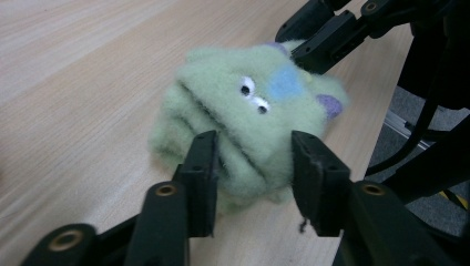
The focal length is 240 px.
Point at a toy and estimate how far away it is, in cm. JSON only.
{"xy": [242, 93], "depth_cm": 11.0}
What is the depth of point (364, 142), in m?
0.18
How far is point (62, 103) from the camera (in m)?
0.13
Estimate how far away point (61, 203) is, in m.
0.11
